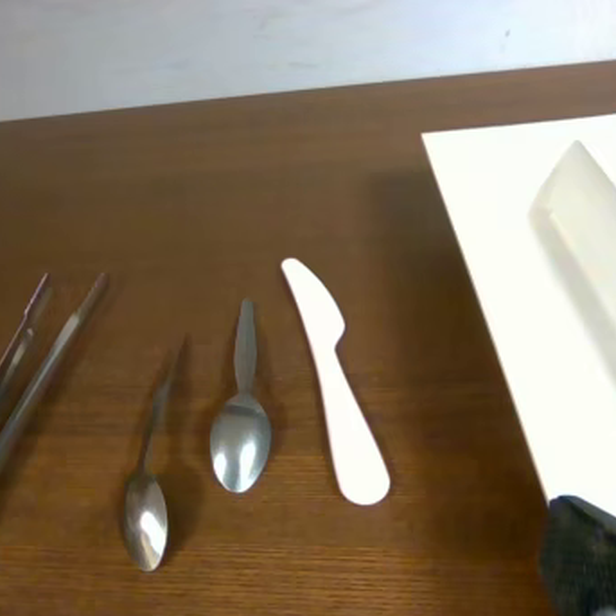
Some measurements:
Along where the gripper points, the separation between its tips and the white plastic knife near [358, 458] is 14.1 cm.
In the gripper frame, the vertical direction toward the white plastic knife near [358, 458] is down.
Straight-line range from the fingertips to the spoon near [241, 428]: 17.7 cm.
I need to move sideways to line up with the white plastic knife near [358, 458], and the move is 4.1 cm right.
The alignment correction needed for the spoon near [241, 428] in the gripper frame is 1.3 cm left and 9.0 cm down.
